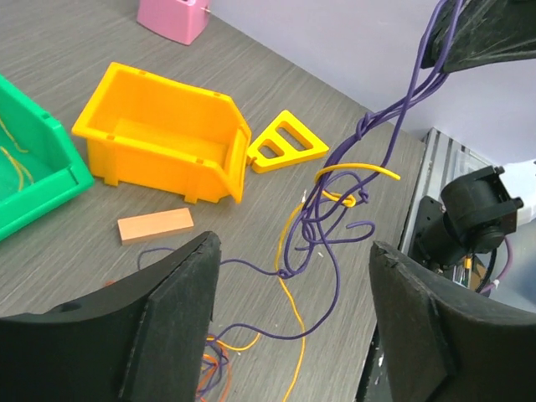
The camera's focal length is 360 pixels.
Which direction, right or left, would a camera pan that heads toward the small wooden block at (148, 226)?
Left
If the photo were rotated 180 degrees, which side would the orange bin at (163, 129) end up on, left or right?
Right
